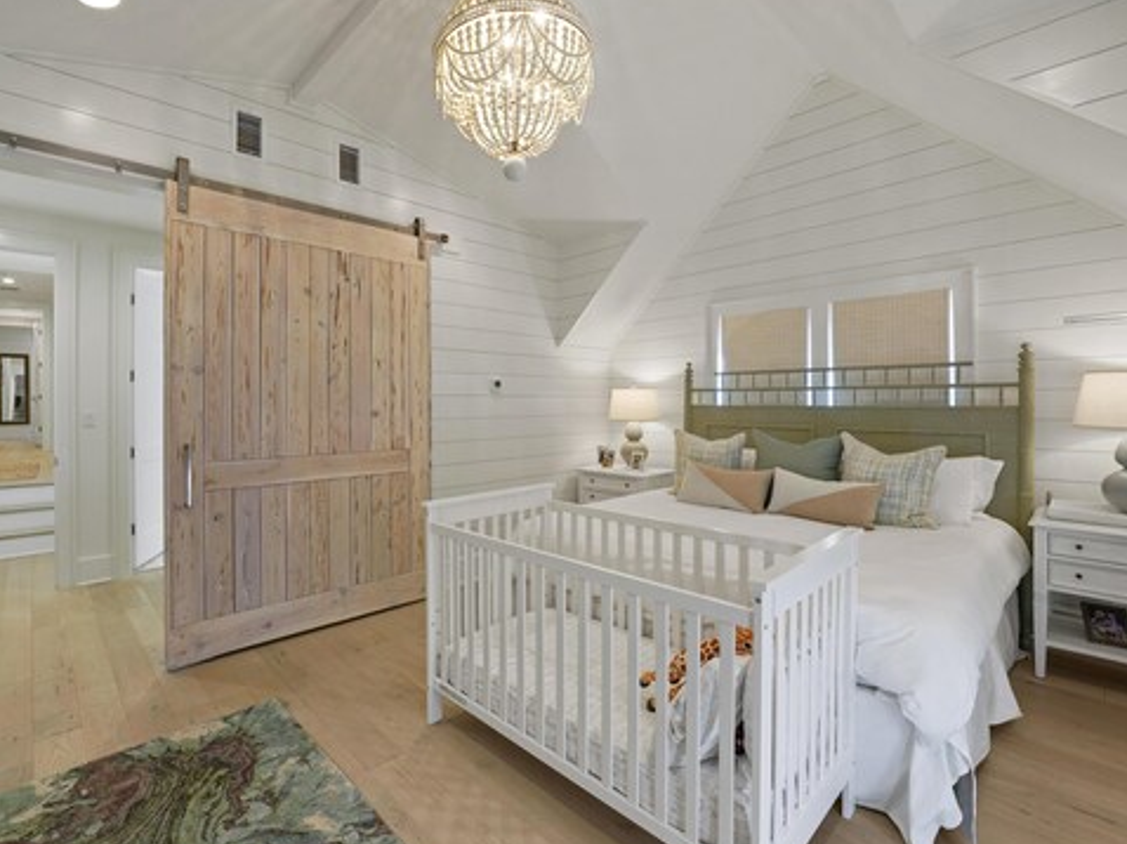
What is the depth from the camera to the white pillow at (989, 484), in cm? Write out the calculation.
Edge pixels: (981, 456), (981, 513)
Physical size across the line of sight: about 27.0 cm
Size in pixels = 513 - 456 = 57 px
Focal length: about 580 px
Distance from the camera = focal length * physical size / size in pixels = 580 * 27.0 / 57 = 274.7 cm
